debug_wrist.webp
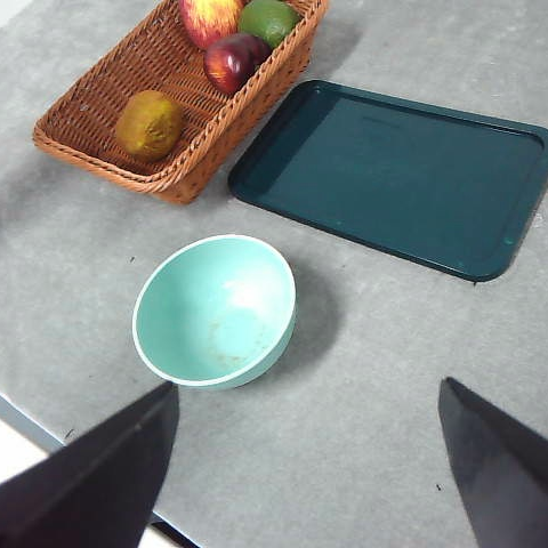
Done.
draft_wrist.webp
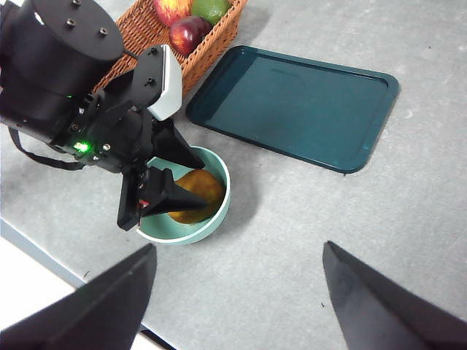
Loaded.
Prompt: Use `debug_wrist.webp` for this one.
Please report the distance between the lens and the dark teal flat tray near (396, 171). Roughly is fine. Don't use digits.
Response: four hundred fifty-seven millimetres

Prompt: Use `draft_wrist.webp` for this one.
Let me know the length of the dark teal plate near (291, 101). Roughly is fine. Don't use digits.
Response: two hundred sixty-eight millimetres

